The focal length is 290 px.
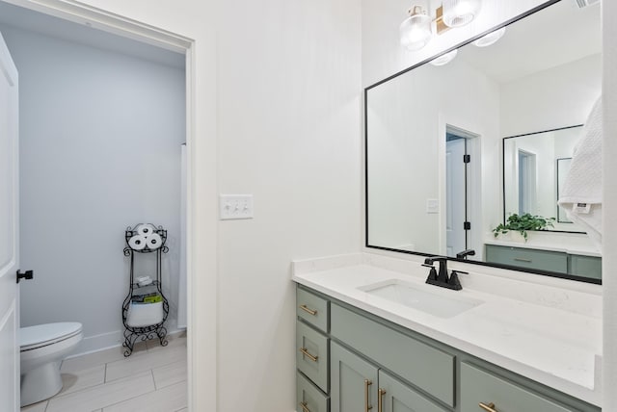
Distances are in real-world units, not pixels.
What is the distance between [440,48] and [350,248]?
1202mm

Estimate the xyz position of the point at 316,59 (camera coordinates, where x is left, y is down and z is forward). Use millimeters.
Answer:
(-48, -852, 1662)

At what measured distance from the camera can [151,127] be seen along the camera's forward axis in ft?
8.60

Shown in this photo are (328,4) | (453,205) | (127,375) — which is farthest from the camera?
(127,375)

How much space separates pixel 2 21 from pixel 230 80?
2.12 meters

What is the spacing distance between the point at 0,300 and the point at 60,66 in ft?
6.64

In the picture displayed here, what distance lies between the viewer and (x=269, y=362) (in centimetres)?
149

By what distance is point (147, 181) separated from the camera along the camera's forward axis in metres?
2.60

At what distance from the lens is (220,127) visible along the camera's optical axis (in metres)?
1.34

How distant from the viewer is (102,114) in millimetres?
2418

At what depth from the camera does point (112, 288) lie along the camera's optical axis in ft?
8.09

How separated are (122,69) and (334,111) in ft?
6.70

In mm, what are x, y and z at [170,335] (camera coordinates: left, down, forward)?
(1290, 1209, 2674)

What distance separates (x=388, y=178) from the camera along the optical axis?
1.74m

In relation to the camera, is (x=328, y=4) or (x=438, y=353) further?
(x=328, y=4)

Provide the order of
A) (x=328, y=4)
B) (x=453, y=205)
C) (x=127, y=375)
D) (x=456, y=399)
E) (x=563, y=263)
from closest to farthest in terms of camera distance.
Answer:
(x=456, y=399) → (x=563, y=263) → (x=453, y=205) → (x=328, y=4) → (x=127, y=375)

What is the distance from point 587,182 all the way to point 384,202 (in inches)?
45.7

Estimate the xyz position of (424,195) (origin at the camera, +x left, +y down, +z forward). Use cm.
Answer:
(-64, -6, 157)

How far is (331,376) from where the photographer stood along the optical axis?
1323 millimetres

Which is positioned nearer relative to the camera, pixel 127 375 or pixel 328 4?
pixel 328 4

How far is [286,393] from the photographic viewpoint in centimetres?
155

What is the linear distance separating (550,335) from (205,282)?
4.15ft

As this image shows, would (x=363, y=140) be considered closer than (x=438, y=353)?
No
